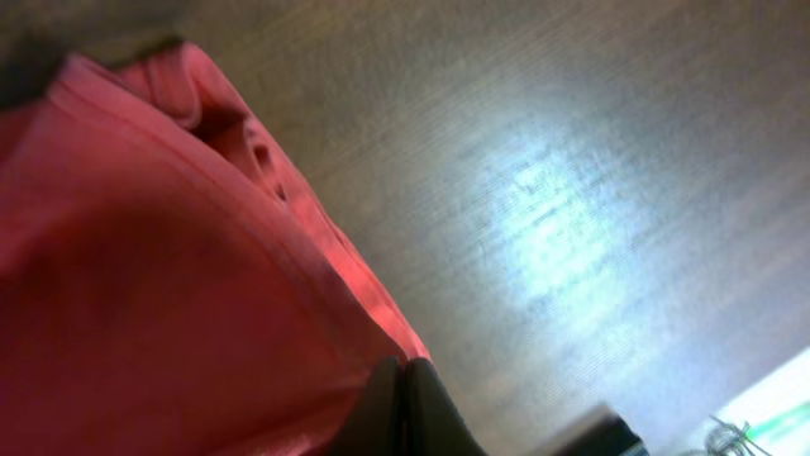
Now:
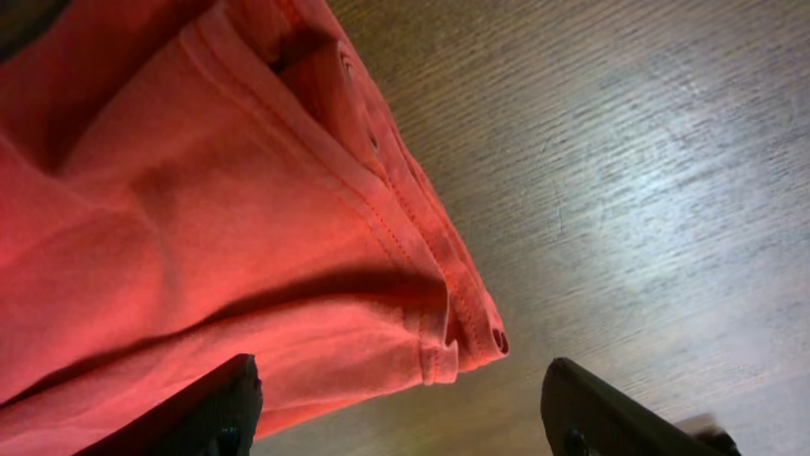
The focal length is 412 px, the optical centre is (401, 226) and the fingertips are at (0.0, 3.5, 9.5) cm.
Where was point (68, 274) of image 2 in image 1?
out of view
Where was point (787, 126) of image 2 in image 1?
[596, 171]
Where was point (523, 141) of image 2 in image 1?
[409, 203]
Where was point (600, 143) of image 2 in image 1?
[468, 198]
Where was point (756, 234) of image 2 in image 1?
[597, 252]
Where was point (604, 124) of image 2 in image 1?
[468, 183]
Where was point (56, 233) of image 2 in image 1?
out of view
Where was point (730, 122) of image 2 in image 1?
[557, 172]
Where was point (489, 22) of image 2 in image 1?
[367, 118]
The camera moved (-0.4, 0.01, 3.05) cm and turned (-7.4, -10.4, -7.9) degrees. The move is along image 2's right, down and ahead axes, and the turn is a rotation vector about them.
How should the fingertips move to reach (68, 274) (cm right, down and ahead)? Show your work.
In image 1: out of view, so can't triangulate
Estimated depth ≈ 16.5 cm
Right of the camera ≈ -13.5 cm
Down from the camera ≈ 1.9 cm
From the fingertips = (right, down, depth) − fingertips = (-13.5, 1.9, 16.5) − (0.0, 3.5, 9.5) = (-13.5, -1.6, 7.0) cm
Would closing now pinch that exact spot? no
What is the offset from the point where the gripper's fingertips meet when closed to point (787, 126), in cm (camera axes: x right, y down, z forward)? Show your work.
In image 1: (596, 171)
Lens distortion: small
Without the rotation = (596, 171) rotated by (7.4, 10.4, 7.9) degrees = (714, 143)
Disparity in x = 714 − 787 = -73 px
Pixels from centre = 714 − 401 = 313 px
Depth = (focal length × move right − pixels from centre × move ahead) ÷ disparity = (412 × (-0.4) − 313 × 3.05) ÷ (-73) = (-164.8 − 954.65) ÷ (-73) = -1119.45 ÷ (-73) = 15.3 cm
Right of the camera ≈ 14.5 cm
Down from the camera ≈ -3.8 cm
From the fingertips = (right, down, depth) − fingertips = (14.5, -3.8, 15.3) − (0.0, 3.5, 9.5) = (14.5, -7.3, 5.8) cm
Would closing now pinch that exact spot? no
